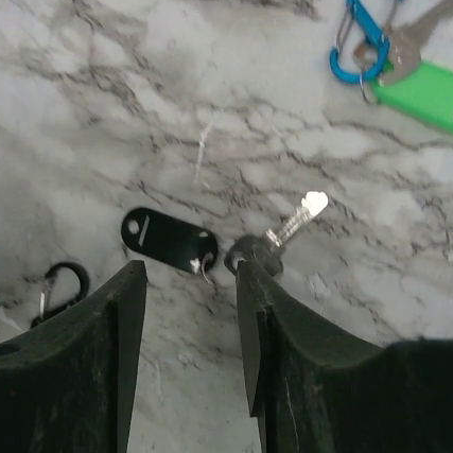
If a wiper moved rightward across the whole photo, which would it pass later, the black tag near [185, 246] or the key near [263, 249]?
the key

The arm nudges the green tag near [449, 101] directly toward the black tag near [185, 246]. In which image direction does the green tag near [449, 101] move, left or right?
left

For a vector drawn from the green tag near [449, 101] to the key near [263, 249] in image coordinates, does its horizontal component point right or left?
left

